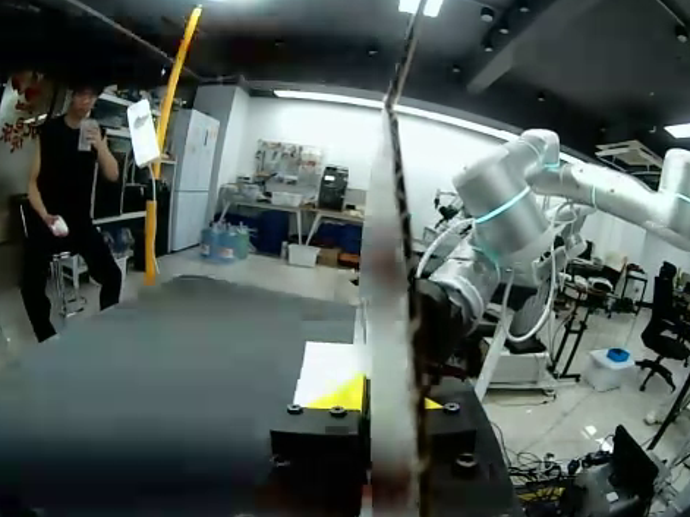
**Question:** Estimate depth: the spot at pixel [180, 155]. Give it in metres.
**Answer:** 3.45 metres

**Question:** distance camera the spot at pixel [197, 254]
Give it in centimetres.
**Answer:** 384 centimetres

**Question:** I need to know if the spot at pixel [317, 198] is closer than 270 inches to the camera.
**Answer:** yes

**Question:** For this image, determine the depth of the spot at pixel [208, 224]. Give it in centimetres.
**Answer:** 423 centimetres

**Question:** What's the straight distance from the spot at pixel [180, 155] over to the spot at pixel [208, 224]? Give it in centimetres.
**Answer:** 114 centimetres

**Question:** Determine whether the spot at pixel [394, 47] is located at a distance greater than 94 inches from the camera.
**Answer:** yes

